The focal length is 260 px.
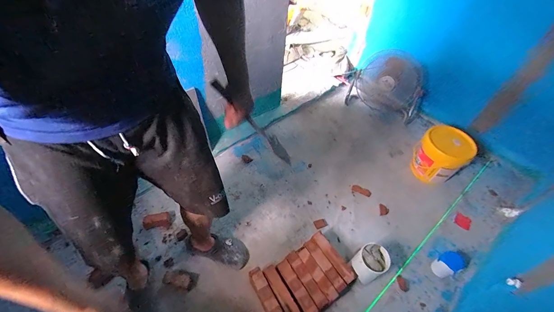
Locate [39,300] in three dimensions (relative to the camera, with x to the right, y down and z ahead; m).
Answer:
(-0.344, 0.208, 0.376)

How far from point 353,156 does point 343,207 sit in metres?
0.389

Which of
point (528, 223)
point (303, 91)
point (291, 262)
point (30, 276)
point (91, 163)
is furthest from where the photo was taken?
point (303, 91)

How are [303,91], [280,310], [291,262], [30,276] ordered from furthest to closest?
[303,91] → [291,262] → [280,310] → [30,276]

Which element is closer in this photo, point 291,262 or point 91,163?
point 91,163

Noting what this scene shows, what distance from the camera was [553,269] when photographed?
2.628 feet

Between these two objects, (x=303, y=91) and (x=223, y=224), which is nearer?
(x=223, y=224)

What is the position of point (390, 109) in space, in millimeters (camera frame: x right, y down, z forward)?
(771, -317, 1760)

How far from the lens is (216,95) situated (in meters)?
1.261

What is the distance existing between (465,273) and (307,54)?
1796 mm

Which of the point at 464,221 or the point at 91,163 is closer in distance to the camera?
the point at 91,163

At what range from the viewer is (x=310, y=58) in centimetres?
215.7

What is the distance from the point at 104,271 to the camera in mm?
632

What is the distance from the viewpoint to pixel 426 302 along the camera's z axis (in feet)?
3.470

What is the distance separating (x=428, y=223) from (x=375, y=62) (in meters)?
1.067

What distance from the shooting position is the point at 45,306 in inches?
15.20

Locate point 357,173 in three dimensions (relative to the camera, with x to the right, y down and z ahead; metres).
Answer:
(0.462, 0.100, 1.496)

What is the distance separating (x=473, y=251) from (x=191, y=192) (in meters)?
1.348

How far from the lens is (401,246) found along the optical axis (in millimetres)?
1191

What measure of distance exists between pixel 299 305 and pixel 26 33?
103.3 centimetres

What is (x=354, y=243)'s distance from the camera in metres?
1.207

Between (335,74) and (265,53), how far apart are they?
83.0 centimetres

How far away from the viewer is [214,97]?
127.1 cm
